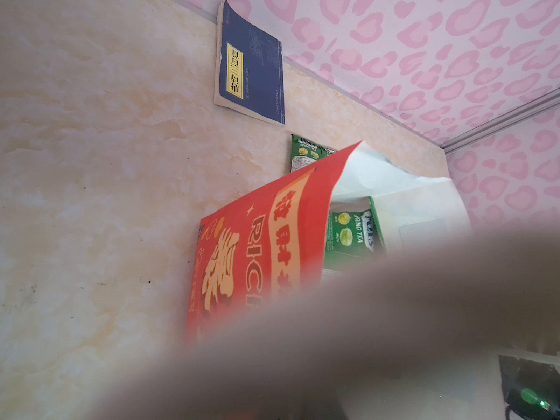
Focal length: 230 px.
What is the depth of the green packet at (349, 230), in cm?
19.8
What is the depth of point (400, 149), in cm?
67.5
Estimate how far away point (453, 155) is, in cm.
86.0
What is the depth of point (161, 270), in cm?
29.1
